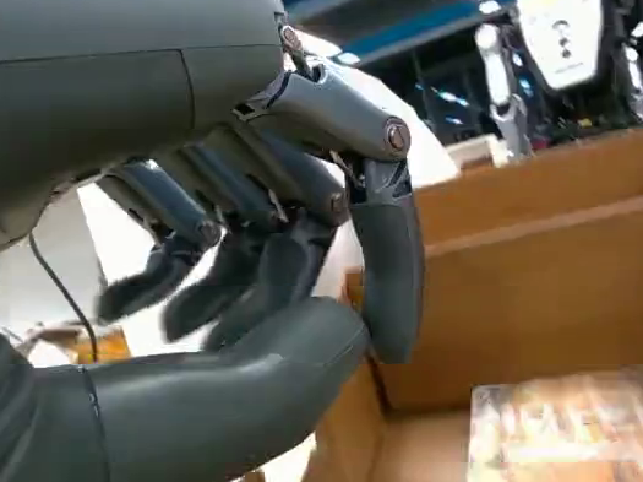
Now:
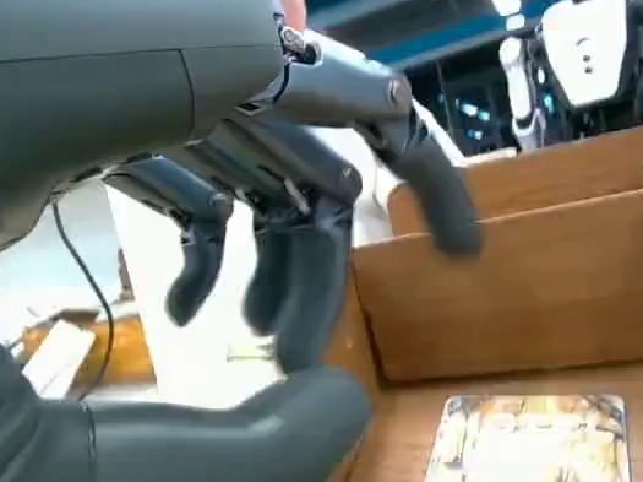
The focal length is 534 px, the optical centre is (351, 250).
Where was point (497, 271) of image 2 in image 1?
[507, 289]
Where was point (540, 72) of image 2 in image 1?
[517, 57]
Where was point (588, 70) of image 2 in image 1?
[565, 54]
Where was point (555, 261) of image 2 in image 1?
[570, 277]
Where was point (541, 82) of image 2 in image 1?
[519, 67]
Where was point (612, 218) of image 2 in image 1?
[633, 229]
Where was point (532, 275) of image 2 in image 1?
[545, 292]
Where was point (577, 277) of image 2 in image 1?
[595, 293]
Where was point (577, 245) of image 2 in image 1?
[594, 259]
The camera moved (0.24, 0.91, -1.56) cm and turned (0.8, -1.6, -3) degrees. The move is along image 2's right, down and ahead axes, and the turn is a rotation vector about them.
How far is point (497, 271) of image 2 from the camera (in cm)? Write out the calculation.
Match in image 1: (507, 289)
Lens distortion: small
Without the rotation = (507, 289) rotated by (-0.8, 1.6, 3) degrees = (521, 305)
Shift in y = 305 - 271 = 34 px
Pixels from centre = 305 - 250 = 55 px
Depth = (focal length * move down - pixels from centre * move ahead) / shift = (534 * 0.91 - 55 * (-1.56)) / 34 = (485.94 - (-85.8)) / 34 = 571.74 / 34 = 16.8 cm
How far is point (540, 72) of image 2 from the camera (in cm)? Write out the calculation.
Match in image 1: (517, 57)
Lens distortion: small
Without the rotation = (517, 57) rotated by (-0.8, 1.6, 3) degrees = (542, 73)
Shift in x = 542 - 540 = 2 px, too small to triangulate
Depth ≈ 172.5 cm
